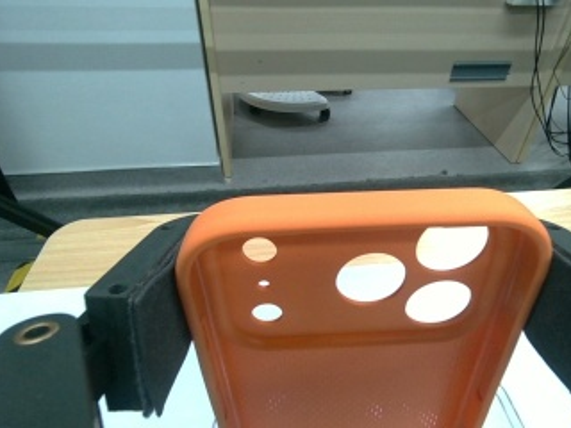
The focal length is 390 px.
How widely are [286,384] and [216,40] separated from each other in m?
1.249

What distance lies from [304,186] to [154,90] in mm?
606

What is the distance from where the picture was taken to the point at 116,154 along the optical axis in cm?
137.4

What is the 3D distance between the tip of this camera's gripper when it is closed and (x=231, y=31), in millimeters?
1210

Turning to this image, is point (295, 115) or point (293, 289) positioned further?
point (295, 115)

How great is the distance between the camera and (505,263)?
74 millimetres

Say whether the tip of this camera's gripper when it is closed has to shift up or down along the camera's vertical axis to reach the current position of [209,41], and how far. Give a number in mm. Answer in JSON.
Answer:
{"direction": "up", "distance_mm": 521}

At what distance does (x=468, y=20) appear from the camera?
118.5cm

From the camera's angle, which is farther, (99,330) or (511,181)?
(511,181)

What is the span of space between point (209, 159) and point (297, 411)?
136.8cm

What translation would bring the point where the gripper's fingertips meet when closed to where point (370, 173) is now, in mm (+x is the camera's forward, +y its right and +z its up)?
(1417, 322, 168)

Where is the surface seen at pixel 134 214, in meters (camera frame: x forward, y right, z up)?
(1.354, -0.508, -0.003)

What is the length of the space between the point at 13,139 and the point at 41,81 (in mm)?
250

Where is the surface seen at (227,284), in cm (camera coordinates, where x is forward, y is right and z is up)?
(8.0, -1.2, -1.4)

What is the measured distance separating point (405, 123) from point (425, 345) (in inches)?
74.33

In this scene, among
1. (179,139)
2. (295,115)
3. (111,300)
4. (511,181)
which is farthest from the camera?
(295,115)

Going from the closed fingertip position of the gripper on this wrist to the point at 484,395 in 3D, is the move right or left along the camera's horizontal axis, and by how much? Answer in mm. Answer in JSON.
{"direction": "right", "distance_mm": 29}

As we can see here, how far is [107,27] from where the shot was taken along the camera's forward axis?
1.112 meters

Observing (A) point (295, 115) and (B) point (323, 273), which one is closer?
(B) point (323, 273)

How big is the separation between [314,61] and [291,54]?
0.079 m

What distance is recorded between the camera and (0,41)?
112.2cm

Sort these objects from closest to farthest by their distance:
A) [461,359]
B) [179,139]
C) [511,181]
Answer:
[461,359]
[179,139]
[511,181]

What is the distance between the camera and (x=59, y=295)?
0.263m

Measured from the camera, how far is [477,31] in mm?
1210

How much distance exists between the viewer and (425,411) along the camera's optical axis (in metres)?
0.099

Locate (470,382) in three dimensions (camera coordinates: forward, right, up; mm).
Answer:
(93, 46, -42)

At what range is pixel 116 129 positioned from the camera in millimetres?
1312
